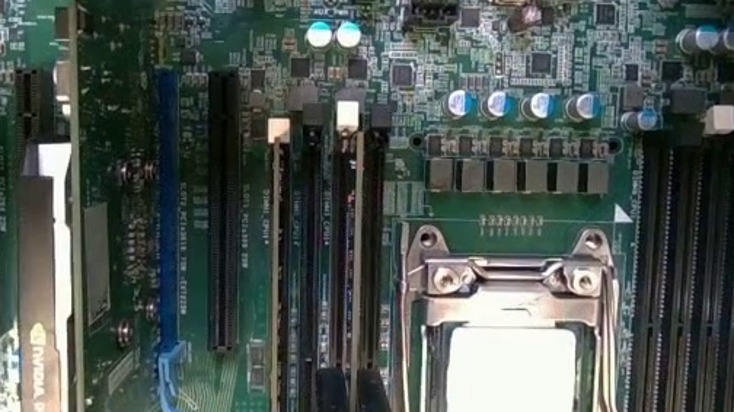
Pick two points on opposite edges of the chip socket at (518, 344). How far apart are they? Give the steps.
Actual span ≈ 6.5 cm
Endpoints: (423, 343), (615, 347)
Span in the image = √((615 − 423)² + (347 − 343)²) = 192 px
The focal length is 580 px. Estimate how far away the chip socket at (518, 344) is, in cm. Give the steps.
Depth = focal length × actual span / span in the image = 580 × 6.5 / 192 = 19.6 cm
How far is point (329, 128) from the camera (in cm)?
18.1
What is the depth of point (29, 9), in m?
0.185
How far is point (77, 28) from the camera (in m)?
0.116
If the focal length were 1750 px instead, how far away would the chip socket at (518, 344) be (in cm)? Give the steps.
Depth = focal length × actual span / span in the image = 1750 × 6.5 / 192 = 59.2 cm
